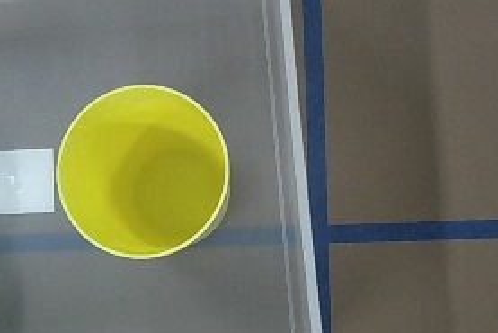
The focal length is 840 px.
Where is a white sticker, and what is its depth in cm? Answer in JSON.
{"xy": [13, 182], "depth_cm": 45.3}
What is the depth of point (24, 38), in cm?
45.9
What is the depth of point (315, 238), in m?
0.443
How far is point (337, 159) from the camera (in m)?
0.445
